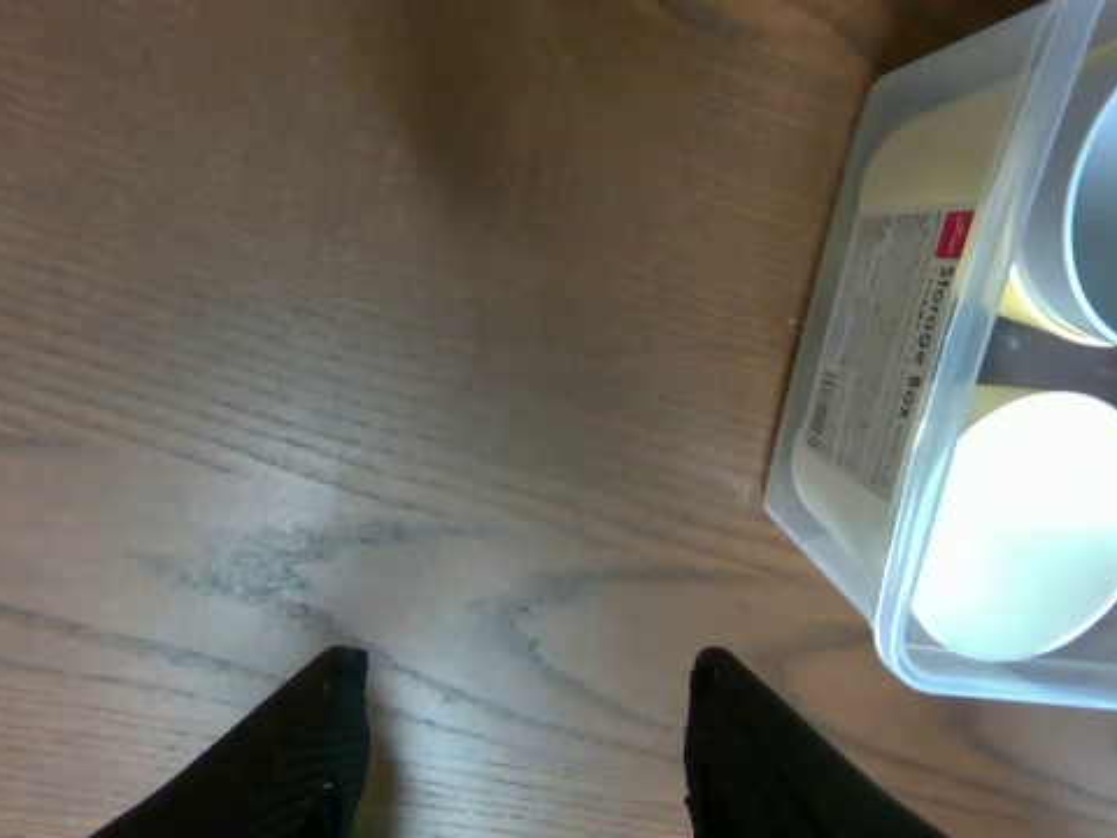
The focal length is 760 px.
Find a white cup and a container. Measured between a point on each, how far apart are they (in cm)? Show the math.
White cup: pixel (1046, 522), depth ≈ 20.4 cm
Container: pixel (962, 175), depth ≈ 18.9 cm
Gap in the image plane ≈ 9.5 cm
Depth gap = 20.4 − 18.9 = 1.5 cm
Distance = √(gap in the image plane² + depth gap²) = √(9.5² + 1.5²) = 9.6 cm
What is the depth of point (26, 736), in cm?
27.3
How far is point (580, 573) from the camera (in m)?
0.289
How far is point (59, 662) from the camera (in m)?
0.268
